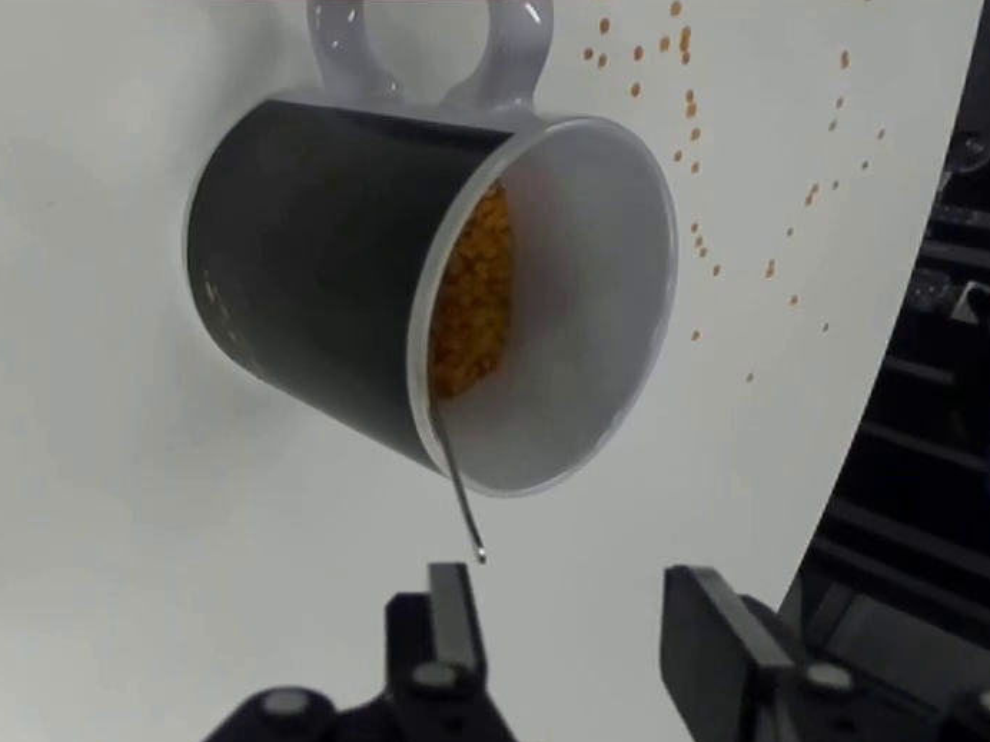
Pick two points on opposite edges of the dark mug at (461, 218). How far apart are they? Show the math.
Physical size ≈ 12.2 cm
Edges: (256, 107), (664, 329)
Size in the image = √((664 - 256)² + (329 - 107)²) = 464 px
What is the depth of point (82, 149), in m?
0.241
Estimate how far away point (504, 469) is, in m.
0.247
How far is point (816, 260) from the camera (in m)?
0.492
